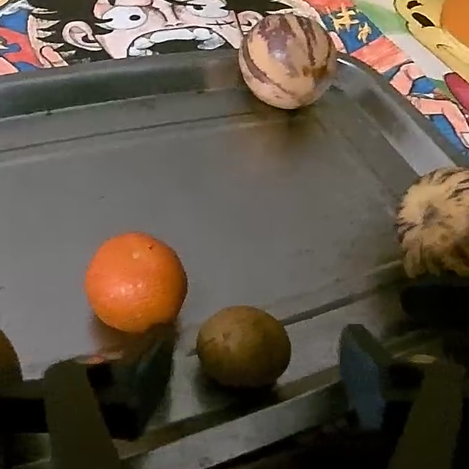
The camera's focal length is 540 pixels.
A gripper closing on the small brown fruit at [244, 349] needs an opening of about 3.0 cm.
